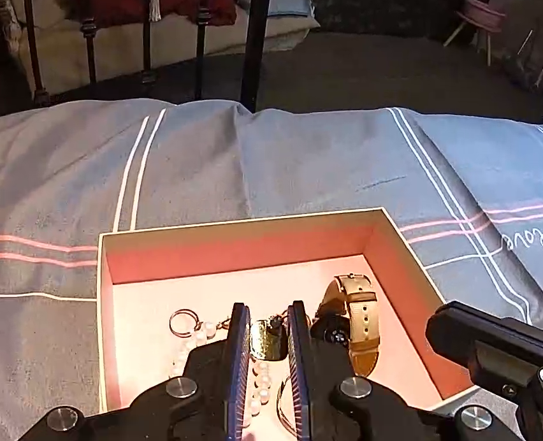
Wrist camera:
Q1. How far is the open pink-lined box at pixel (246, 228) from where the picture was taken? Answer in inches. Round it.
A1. 10 in.

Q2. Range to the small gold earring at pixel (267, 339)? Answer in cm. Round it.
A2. 12 cm.

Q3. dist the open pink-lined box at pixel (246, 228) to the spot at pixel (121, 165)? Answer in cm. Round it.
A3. 15 cm.

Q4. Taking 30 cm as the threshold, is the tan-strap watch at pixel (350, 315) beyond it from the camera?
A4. No.

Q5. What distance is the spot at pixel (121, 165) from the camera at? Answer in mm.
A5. 326 mm.

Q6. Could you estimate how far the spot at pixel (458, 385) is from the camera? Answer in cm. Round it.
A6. 20 cm.

